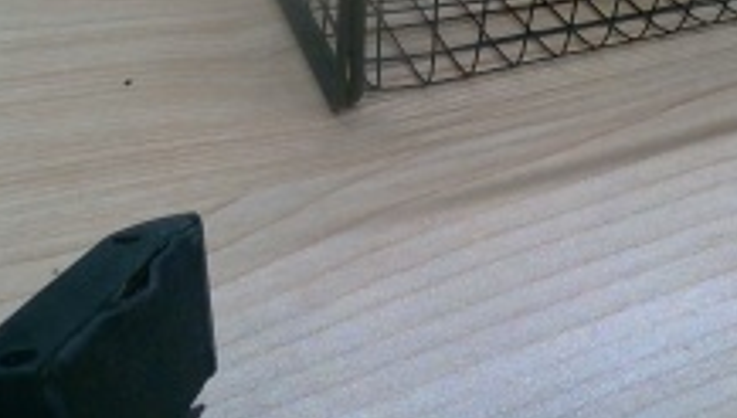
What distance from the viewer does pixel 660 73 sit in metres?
0.20

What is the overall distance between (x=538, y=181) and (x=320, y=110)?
5.6cm

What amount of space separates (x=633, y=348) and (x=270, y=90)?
0.11m

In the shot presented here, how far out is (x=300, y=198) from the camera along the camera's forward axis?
0.538 ft

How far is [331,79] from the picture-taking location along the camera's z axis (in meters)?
0.18

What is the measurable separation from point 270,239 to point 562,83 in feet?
0.29

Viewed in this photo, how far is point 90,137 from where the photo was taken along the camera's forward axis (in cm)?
17.7

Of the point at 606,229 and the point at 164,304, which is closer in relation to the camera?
the point at 164,304

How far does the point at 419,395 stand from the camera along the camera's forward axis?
0.13 meters

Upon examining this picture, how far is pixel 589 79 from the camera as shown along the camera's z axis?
194 mm

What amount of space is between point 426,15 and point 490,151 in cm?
5.7

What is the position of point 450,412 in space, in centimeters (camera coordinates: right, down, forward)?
(1.5, 3.6, 13.0)

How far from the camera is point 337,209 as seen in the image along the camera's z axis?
0.16 metres

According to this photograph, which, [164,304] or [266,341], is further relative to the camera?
[266,341]

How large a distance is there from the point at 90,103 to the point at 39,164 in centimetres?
2.2

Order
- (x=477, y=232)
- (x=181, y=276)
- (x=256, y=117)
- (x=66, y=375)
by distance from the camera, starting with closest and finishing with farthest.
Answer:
(x=66, y=375)
(x=181, y=276)
(x=477, y=232)
(x=256, y=117)

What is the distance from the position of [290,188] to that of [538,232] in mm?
55

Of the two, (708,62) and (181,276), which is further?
(708,62)

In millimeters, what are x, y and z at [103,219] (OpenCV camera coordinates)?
(-55, 2, 160)

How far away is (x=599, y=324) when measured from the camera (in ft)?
0.47

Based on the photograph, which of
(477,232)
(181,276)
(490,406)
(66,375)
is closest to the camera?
(66,375)

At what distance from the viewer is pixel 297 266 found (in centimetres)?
15.1

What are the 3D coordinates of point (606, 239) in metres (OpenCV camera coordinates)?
(0.052, 0.007, 0.157)
